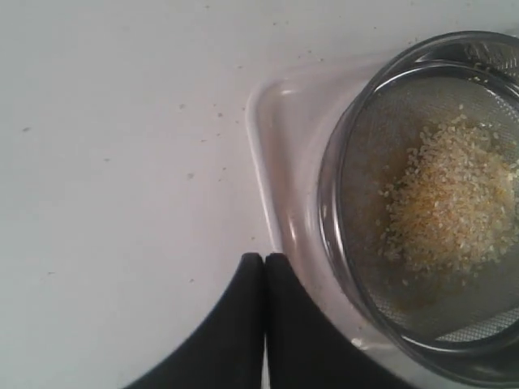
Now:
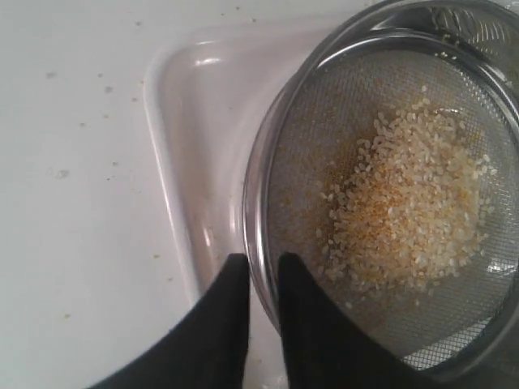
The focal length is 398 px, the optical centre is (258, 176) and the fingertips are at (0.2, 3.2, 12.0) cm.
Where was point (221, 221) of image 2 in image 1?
[301, 212]
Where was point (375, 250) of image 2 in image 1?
[424, 236]
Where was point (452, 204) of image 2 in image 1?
[489, 199]
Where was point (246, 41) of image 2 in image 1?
[318, 75]
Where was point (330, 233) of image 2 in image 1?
[387, 223]
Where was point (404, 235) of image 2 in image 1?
[449, 224]
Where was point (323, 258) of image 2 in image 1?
[382, 243]
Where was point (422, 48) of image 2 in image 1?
[457, 74]
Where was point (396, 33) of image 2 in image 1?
[435, 64]
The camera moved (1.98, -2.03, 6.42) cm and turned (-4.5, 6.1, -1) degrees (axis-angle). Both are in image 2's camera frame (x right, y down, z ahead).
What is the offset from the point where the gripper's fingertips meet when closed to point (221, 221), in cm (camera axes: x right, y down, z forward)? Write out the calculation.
Match in image 1: (301, 212)
Lens distortion: small
With the camera's turn undone = (301, 212) rotated by (4.5, -6.1, 1) degrees = (258, 181)
Disparity in y = 181 - 221 = -40 px
Pixels from centre = 181 - 176 = 5 px
Depth = (focal length * move down - pixels from centre * move ahead) / disparity = (398 * (-2.03) - 5 * 6.42) / (-40) = (-807.94 - 32.1) / (-40) = -840.04 / (-40) = 21.0 cm
Right of the camera = (x - centre x) * depth / focal length = (221 - 258) * 21.0 / 398 = -2.0 cm
Down from the camera = (y - centre y) * depth / focal length = (221 - 176) * 21.0 / 398 = 2.4 cm
Offset = (right, down, depth) - fingertips = (-2.0, 2.4, 21.0) - (0.2, 3.2, 12.0) = (-2.2, -0.8, 9.0) cm
Between the fingers? no
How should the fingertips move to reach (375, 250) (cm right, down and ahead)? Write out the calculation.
Match in image 1: (424, 236)
Lens distortion: small
With the camera's turn undone = (424, 236) rotated by (4.5, -6.1, 1) degrees = (374, 205)
Disparity in y = 205 - 250 = -45 px
Pixels from centre = 205 - 176 = 29 px
Depth = (focal length * move down - pixels from centre * move ahead) / disparity = (398 * (-2.03) - 29 * 6.42) / (-45) = (-807.94 - 186.18) / (-45) = -994.12 / (-45) = 22.1 cm
Right of the camera = (x - centre x) * depth / focal length = (375 - 258) * 22.1 / 398 = 6.5 cm
Down from the camera = (y - centre y) * depth / focal length = (250 - 176) * 22.1 / 398 = 4.1 cm
Offset = (right, down, depth) - fingertips = (6.5, 4.1, 22.1) - (0.2, 3.2, 12.0) = (6.3, 0.9, 10.1) cm
Between the fingers? no
